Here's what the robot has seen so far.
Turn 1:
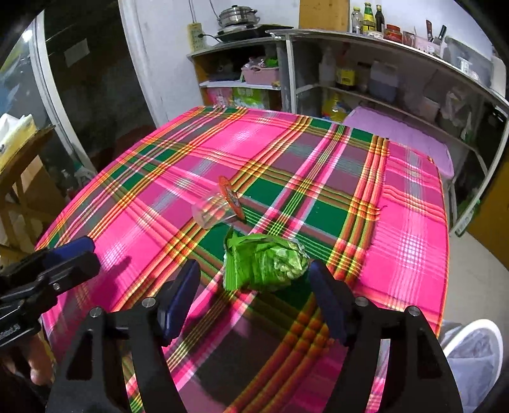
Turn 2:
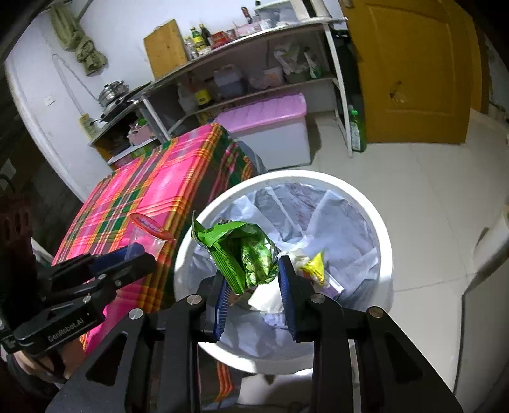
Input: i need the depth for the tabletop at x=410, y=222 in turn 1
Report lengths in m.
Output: 0.161 metres
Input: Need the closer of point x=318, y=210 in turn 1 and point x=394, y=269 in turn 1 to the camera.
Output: point x=394, y=269 in turn 1
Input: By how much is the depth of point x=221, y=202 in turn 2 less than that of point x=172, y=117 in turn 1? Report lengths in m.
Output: 0.889 metres
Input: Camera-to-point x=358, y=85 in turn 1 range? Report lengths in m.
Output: 0.786 metres
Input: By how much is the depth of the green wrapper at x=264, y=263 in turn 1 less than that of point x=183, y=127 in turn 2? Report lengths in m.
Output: 1.075 metres
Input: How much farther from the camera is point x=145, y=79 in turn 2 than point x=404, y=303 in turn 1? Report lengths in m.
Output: 1.011 metres
